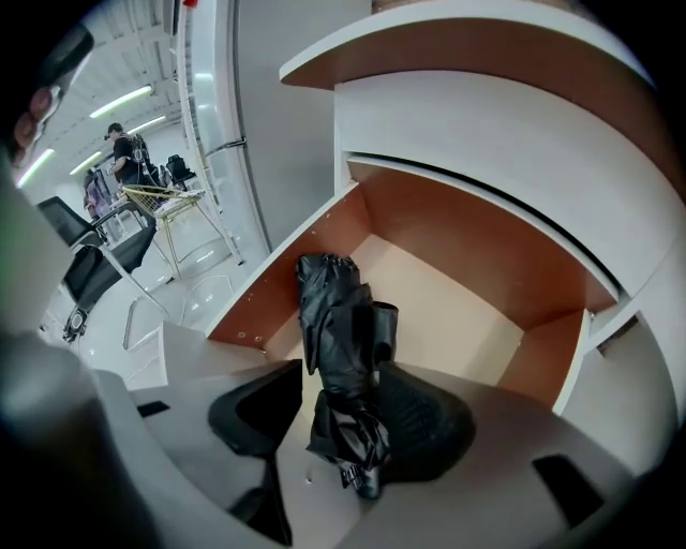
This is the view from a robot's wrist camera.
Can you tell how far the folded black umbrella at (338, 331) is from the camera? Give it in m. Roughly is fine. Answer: 0.14 metres
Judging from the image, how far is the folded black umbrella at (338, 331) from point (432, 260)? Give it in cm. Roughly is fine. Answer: 16 centimetres
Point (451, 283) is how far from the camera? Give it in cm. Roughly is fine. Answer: 19 centimetres
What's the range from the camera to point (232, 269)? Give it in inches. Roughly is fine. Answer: 38 inches
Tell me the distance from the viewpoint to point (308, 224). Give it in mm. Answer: 177 millimetres
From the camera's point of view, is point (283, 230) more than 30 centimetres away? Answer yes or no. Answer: yes
